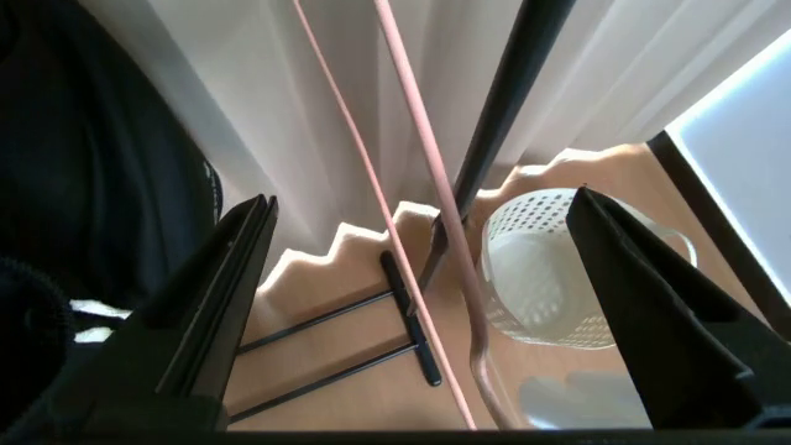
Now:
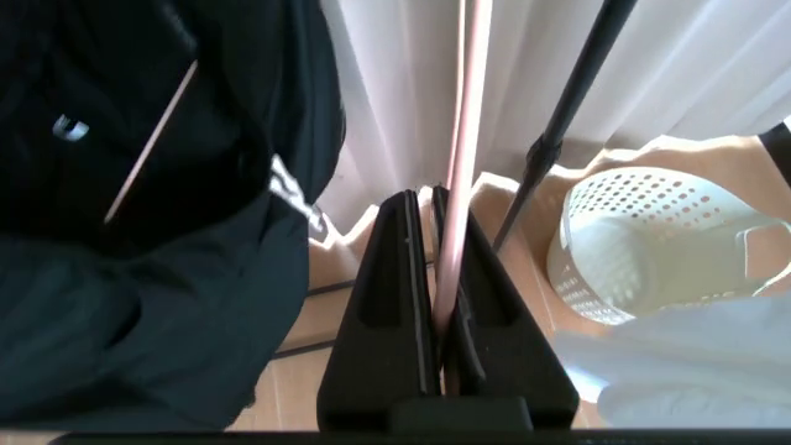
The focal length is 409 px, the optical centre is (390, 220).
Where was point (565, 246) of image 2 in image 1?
[487, 277]
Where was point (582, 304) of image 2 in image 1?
[511, 329]
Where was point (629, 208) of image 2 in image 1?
[545, 224]
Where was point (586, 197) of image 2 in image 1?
[504, 220]
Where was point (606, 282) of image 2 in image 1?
[532, 299]
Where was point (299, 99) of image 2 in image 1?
[140, 189]
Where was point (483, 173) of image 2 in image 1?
[402, 202]
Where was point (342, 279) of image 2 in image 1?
[262, 332]
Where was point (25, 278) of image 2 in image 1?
out of view
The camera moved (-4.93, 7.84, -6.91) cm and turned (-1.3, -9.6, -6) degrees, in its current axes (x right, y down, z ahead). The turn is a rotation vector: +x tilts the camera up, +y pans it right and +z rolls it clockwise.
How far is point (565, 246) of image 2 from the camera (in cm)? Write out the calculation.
Same point in image 1: (487, 277)
Lens distortion: small
Without the rotation = (487, 277) rotated by (1.3, 9.6, 6) degrees = (556, 284)
Disparity in y = 284 - 246 = 38 px
Pixels from centre = 284 - 220 = 64 px
Depth = (focal length * move down - pixels from centre * move ahead) / disparity = (409 * 7.84 - 64 * (-6.91)) / 38 = (3206.56 - (-442.24)) / 38 = 3648.8 / 38 = 96.0 cm
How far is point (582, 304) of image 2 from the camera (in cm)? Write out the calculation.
Same point in image 1: (511, 329)
Lens distortion: small
Without the rotation = (511, 329) rotated by (1.3, 9.6, 6) degrees = (576, 342)
Disparity in y = 342 - 304 = 38 px
Pixels from centre = 342 - 220 = 122 px
Depth = (focal length * move down - pixels from centre * move ahead) / disparity = (409 * 7.84 - 122 * (-6.91)) / 38 = (3206.56 - (-843.02)) / 38 = 4049.58 / 38 = 106.6 cm
